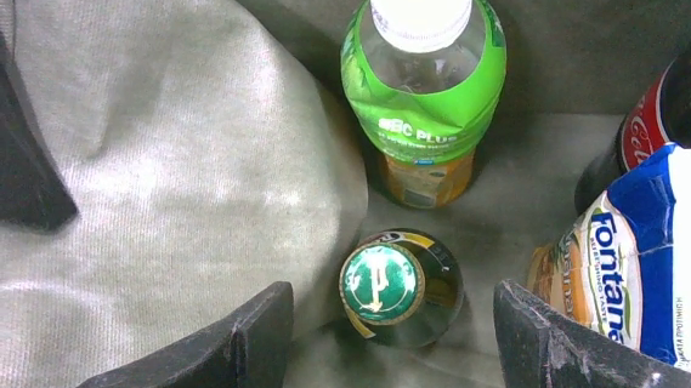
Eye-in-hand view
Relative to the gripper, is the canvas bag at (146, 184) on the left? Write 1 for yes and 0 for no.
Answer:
1
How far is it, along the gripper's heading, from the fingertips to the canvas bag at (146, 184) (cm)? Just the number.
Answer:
3.3
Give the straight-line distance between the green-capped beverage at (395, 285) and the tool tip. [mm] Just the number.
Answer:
4
